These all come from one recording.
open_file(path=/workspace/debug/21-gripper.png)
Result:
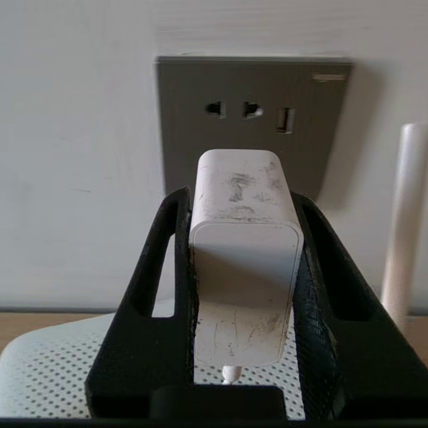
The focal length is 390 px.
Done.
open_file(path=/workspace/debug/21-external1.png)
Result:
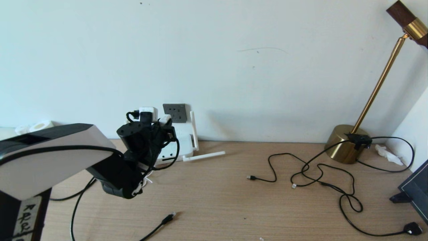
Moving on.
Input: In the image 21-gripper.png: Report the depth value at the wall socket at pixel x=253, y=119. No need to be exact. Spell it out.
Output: nineteen centimetres
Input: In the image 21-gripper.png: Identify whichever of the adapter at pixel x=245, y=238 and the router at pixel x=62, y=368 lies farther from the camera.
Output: the router
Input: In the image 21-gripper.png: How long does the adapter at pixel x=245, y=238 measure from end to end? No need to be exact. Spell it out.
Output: seven centimetres
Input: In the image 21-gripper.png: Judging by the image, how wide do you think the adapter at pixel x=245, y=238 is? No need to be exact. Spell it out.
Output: three centimetres
